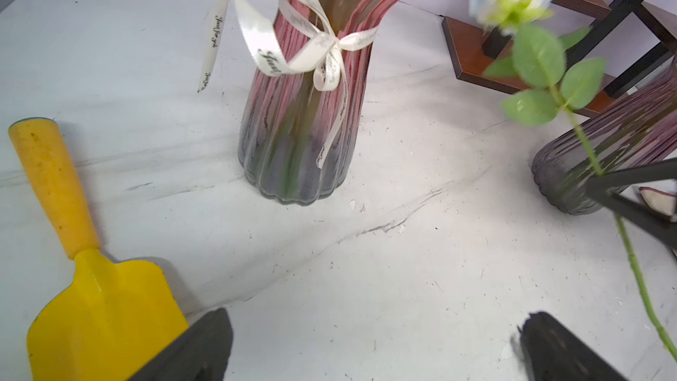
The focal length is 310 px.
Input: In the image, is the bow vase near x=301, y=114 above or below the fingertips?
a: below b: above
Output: b
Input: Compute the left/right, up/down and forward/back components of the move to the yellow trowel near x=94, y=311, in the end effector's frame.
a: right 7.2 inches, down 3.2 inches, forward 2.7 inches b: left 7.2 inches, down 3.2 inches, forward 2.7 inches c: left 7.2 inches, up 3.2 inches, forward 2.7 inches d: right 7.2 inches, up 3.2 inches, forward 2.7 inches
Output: b
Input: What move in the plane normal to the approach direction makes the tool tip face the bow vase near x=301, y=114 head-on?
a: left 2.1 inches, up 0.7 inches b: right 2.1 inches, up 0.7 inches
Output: a
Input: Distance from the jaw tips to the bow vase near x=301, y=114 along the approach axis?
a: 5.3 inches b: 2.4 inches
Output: a
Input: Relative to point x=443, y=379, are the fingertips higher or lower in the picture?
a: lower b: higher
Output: b
